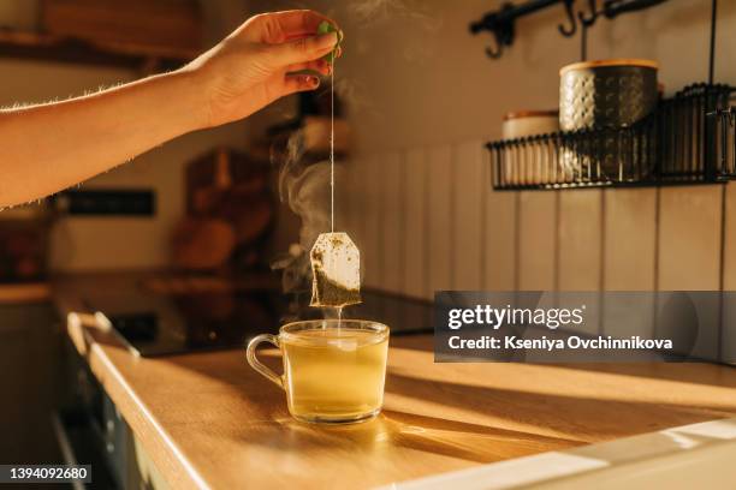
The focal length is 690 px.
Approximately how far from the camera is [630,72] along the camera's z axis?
0.94 metres

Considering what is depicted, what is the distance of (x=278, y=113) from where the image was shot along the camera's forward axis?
2.38 meters

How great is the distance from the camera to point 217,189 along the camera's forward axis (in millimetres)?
2422

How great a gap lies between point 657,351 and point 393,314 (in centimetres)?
54

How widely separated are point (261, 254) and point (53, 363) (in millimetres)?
878

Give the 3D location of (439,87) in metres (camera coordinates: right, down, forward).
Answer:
(0.17, -0.37, 1.62)

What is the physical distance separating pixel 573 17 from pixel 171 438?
0.97m

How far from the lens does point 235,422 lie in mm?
697

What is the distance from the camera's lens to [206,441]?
63 centimetres

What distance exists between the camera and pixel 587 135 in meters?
0.99

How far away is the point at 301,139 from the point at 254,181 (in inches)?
24.9

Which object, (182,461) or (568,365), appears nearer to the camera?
(182,461)

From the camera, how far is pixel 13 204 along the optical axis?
0.79 m

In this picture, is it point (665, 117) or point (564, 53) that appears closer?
point (665, 117)

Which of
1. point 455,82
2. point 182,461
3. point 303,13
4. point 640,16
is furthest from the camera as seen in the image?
point 455,82

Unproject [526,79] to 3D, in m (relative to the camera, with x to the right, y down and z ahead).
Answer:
(0.31, -0.32, 1.34)

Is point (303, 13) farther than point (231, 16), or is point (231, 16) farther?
point (231, 16)

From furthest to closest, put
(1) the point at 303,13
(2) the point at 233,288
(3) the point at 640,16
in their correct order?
(2) the point at 233,288
(3) the point at 640,16
(1) the point at 303,13

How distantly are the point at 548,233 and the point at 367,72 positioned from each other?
0.85 metres

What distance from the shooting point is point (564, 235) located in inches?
49.8

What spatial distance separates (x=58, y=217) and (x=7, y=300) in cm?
53

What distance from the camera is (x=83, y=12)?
2209 mm

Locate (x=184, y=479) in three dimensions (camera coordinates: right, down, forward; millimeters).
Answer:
(-154, 197, 576)
